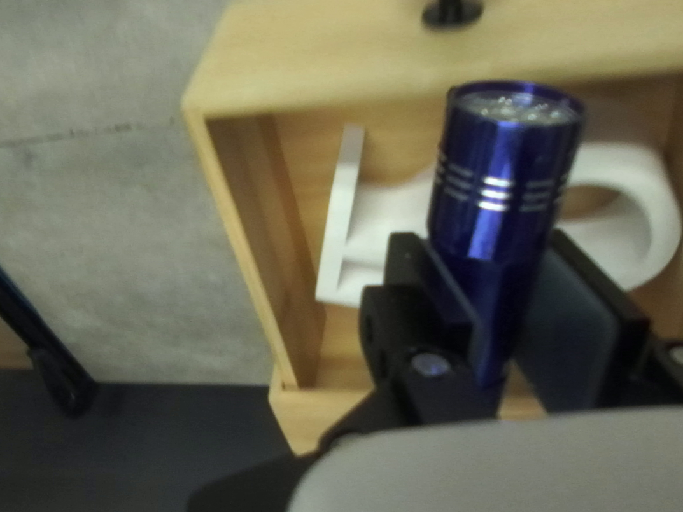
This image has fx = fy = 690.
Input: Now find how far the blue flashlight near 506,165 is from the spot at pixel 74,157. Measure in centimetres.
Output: 37.0 cm.
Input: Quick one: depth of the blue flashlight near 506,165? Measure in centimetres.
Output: 13.9 cm.
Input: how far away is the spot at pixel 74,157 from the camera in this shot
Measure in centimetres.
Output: 44.0 cm.
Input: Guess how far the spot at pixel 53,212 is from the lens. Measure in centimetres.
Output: 48.9 cm.
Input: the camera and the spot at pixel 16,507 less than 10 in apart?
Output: No.
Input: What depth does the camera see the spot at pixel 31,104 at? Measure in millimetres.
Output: 408 mm.
